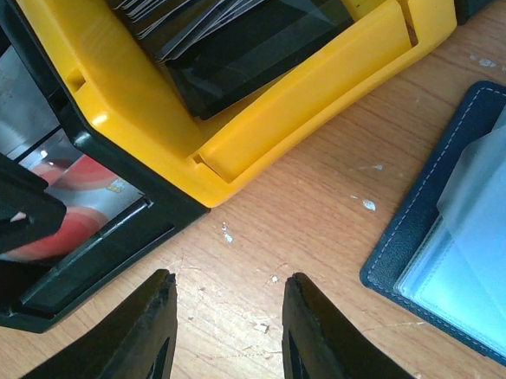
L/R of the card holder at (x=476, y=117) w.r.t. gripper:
right
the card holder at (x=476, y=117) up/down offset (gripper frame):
0.027 metres up
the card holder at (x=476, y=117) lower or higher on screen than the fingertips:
higher
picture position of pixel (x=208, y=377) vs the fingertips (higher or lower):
lower
